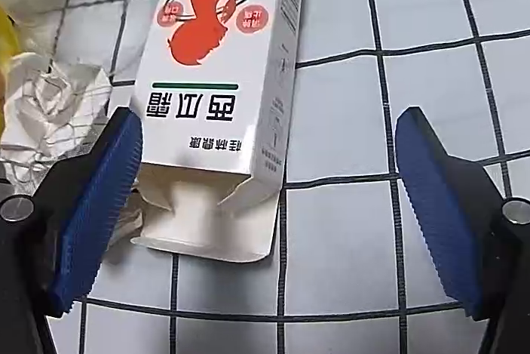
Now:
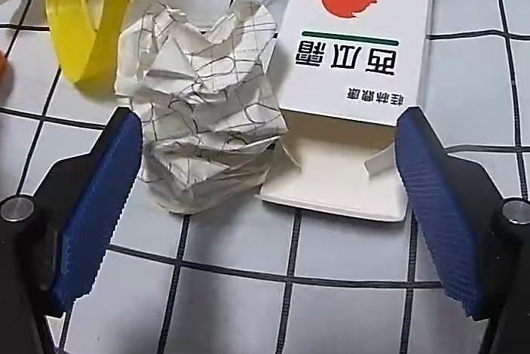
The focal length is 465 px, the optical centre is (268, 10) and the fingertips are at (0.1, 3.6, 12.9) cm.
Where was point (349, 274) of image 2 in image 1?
[225, 309]
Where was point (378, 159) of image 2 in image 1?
[231, 202]
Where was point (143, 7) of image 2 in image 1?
[21, 76]
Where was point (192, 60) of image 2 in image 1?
[47, 127]
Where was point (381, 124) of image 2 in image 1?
[220, 171]
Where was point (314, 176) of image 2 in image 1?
[184, 218]
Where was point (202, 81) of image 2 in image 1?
[44, 150]
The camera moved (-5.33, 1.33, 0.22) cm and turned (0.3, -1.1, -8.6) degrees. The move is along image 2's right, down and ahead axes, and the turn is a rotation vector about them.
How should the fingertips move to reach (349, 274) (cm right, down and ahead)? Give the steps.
Match in image 1: (225, 309)
Lens distortion: too large to triangulate
Estimated depth ≈ 13.0 cm
Right of the camera ≈ 2.6 cm
Down from the camera ≈ 8.4 cm
Offset = (right, down, depth) - fingertips = (2.6, 8.4, 13.0) - (0.1, 3.6, 12.9) = (2.5, 4.8, 0.1) cm
Between the fingers? no
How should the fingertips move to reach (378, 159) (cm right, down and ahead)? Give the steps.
Match in image 1: (231, 202)
Lens distortion: too large to triangulate
Estimated depth ≈ 14.1 cm
Right of the camera ≈ 3.5 cm
Down from the camera ≈ 4.8 cm
Offset = (right, down, depth) - fingertips = (3.5, 4.8, 14.1) - (0.1, 3.6, 12.9) = (3.4, 1.2, 1.2) cm
Between the fingers? maybe
